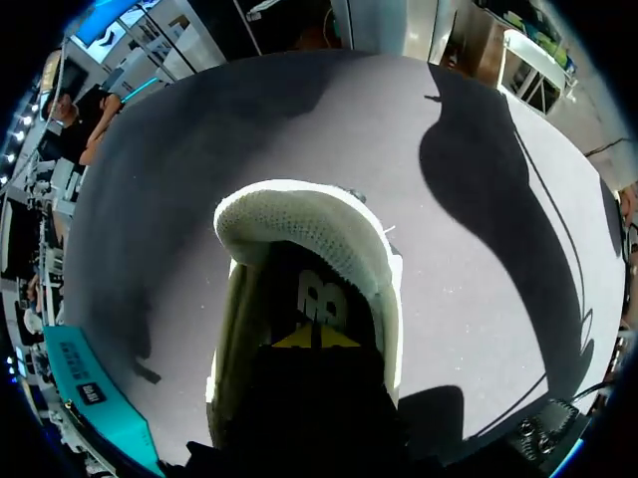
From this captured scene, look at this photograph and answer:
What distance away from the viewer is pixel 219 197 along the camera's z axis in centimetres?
19.1

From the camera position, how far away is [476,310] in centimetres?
13.2

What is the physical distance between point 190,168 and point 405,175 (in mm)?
233

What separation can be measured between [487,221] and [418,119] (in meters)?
0.121

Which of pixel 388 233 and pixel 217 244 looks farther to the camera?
pixel 217 244

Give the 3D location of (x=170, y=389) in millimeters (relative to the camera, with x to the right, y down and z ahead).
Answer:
(-180, 180, 165)

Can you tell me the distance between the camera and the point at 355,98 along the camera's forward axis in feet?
0.610

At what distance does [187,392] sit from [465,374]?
11.12 inches

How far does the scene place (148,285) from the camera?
19.3cm

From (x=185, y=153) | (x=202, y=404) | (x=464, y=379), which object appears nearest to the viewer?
(x=464, y=379)

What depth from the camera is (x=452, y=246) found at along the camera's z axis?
14.5 centimetres

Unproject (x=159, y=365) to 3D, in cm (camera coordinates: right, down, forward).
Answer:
(-19.4, 15.0, 17.2)

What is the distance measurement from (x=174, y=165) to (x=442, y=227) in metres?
0.309

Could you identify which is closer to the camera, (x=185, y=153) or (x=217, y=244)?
(x=217, y=244)

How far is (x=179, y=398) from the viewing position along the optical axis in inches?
6.33

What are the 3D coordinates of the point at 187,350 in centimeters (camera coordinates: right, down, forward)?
(-13.4, 11.0, 16.9)

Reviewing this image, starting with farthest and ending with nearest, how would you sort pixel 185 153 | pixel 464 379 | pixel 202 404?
pixel 185 153 → pixel 202 404 → pixel 464 379

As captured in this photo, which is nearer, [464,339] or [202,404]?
[464,339]

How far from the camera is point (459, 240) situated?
14.5 cm

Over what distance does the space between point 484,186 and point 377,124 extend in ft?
0.395

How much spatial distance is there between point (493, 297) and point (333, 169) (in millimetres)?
182

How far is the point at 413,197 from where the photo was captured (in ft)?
0.518

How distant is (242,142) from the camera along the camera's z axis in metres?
0.199
